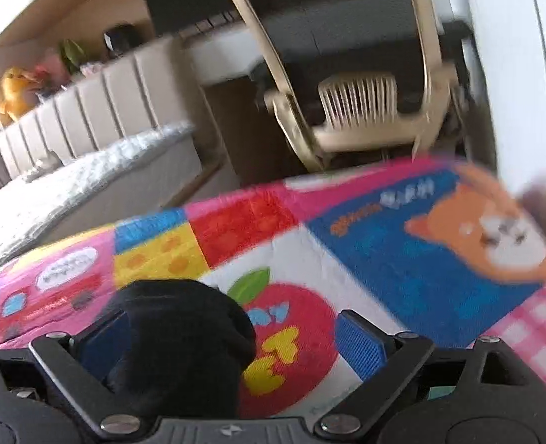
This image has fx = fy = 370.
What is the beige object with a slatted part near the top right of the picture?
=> A chair, probably plastic.
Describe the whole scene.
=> A brightly patterned sheet with pink, red, blue, yellow and white areas covers the surface in front of the gripper, and a dark, soft-looking item lies near the left finger. Behind it are a beige chair and, on the left, what looks like furniture with a pale cover. The picture is somewhat blurry.
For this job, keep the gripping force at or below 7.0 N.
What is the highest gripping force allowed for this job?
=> 7.0 N
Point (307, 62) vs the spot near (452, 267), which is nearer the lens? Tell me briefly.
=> It looks like the spot near (452, 267) is nearer.
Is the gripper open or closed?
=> It is open.
